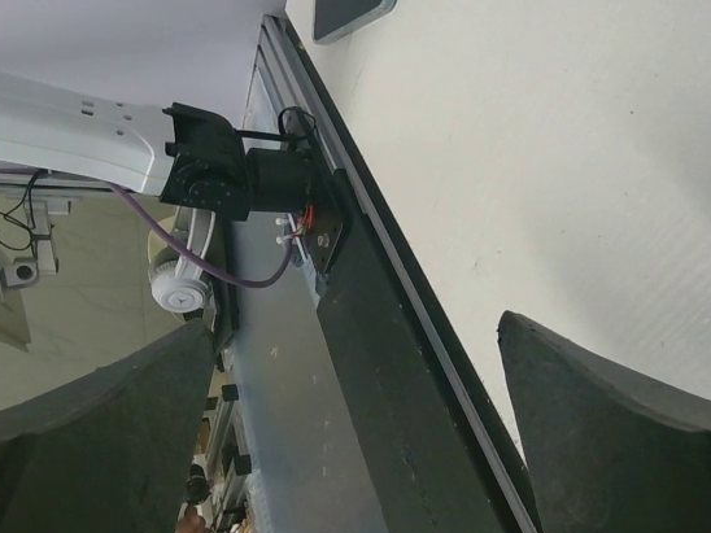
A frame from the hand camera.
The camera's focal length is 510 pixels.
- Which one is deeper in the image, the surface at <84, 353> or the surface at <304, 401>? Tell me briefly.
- The surface at <84, 353> is the farther one.
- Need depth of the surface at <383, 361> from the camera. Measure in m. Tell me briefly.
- Its depth is about 0.387 metres.
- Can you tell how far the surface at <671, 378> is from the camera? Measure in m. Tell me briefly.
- Estimated at 0.191 metres.
